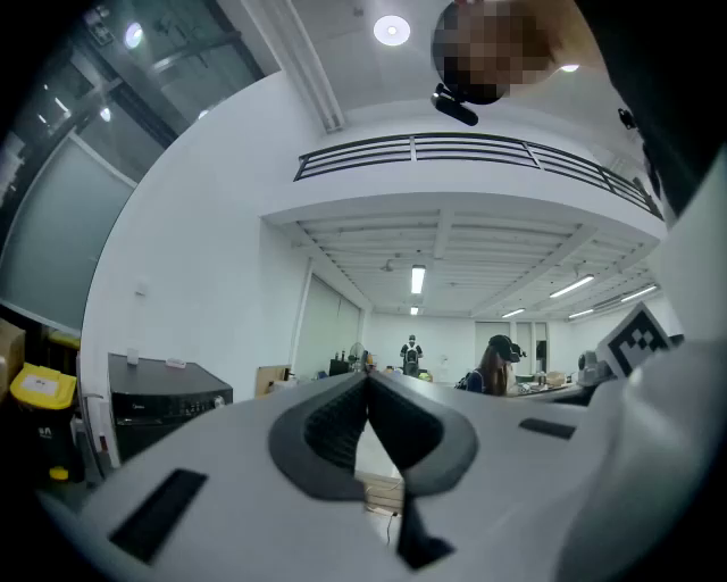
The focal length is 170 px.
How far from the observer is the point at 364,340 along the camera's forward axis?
5.798 metres

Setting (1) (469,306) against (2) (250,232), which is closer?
(2) (250,232)

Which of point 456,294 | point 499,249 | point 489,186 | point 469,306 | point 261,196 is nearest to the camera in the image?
point 489,186

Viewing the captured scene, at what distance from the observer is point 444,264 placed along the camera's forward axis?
2661mm

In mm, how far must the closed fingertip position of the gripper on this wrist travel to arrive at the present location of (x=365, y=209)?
1548

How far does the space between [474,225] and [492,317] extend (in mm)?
5408

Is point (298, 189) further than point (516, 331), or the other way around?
point (516, 331)

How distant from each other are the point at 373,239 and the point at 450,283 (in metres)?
2.079

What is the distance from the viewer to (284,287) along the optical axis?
2116 mm

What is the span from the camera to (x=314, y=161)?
1.971 meters

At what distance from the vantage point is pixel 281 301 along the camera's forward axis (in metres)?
2.058

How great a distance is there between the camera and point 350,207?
1442mm

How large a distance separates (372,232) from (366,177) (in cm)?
84.7

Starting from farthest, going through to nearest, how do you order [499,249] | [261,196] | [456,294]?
1. [456,294]
2. [499,249]
3. [261,196]

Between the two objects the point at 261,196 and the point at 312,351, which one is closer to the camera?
the point at 261,196

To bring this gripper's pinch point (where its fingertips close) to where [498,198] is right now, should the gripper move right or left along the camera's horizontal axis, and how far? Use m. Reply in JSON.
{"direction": "right", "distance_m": 1.023}

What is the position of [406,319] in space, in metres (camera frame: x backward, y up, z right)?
(-6.067, -1.097, 1.525)

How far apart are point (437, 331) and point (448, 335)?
1.310 feet

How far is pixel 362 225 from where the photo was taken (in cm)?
204.2

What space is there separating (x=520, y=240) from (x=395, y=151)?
1.881 metres

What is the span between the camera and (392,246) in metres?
2.392

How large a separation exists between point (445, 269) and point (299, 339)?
2.760 m

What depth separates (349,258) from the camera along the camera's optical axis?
295.9 cm

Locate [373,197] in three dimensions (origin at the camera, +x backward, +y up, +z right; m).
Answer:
(-1.293, 0.752, 0.074)

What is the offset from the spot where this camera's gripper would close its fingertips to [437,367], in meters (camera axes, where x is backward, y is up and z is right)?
(-5.195, -2.611, 2.513)

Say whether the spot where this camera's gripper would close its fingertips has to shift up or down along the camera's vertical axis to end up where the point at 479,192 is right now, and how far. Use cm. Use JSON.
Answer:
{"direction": "up", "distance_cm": 78.0}

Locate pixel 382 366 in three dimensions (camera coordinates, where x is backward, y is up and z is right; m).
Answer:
(-5.687, -2.689, 0.638)
